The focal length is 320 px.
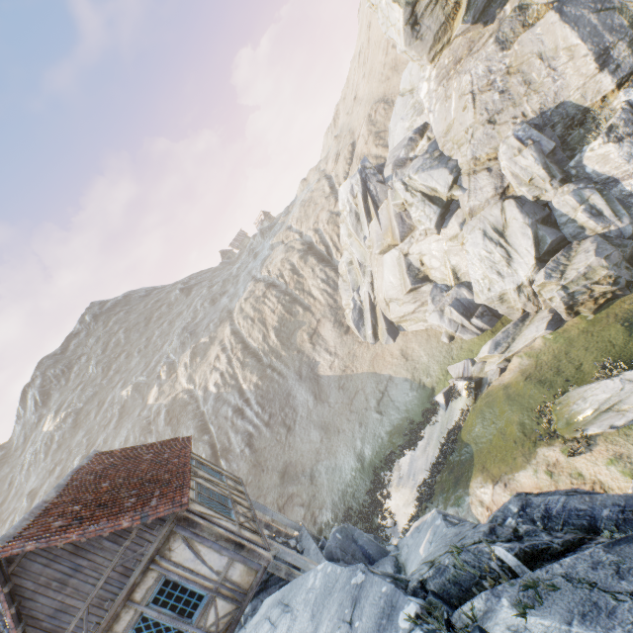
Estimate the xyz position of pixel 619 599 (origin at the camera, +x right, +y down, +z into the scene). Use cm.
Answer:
(314, 293, 327)

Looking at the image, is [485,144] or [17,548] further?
[485,144]

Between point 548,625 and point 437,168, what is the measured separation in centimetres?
2391

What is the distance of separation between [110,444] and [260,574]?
186ft

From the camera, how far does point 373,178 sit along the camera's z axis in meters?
28.7

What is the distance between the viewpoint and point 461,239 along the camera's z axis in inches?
867

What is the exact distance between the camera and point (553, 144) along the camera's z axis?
642 inches

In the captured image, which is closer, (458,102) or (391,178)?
(458,102)

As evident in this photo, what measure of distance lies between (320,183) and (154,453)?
51530mm

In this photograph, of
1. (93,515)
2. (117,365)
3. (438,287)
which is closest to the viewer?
(93,515)

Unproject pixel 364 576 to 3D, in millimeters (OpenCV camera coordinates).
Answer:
(889, 4810, 5863)

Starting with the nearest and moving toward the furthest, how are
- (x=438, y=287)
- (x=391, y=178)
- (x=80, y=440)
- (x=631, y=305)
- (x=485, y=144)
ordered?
(x=631, y=305) < (x=485, y=144) < (x=438, y=287) < (x=391, y=178) < (x=80, y=440)

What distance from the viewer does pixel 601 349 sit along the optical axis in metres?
13.3

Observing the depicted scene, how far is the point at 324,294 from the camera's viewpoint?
38.6 meters

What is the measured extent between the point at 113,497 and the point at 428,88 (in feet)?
98.4

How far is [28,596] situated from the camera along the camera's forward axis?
6961 mm

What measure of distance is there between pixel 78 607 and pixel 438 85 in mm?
31200

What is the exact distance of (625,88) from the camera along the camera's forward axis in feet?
47.4

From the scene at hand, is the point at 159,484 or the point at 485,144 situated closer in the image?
the point at 159,484

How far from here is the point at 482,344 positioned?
2053cm

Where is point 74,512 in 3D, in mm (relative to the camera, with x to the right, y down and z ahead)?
(-6274, 5093, 8211)

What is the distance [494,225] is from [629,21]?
9.78 meters

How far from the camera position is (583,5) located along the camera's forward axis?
14.9 meters
